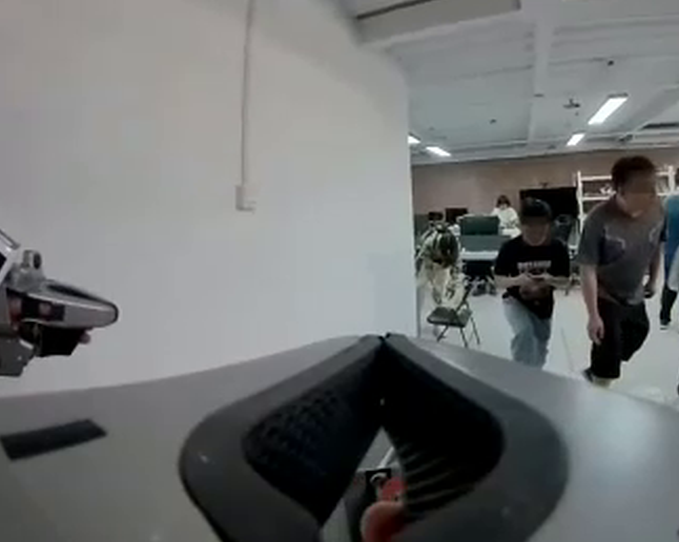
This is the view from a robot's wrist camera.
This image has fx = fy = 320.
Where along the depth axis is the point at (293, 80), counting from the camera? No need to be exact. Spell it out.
one hundred thirty-seven centimetres

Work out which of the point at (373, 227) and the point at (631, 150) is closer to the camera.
the point at (373, 227)

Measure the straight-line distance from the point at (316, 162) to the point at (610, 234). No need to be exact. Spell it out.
one hundred fifty-four centimetres

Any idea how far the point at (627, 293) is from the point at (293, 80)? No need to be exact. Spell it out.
two hundred seven centimetres

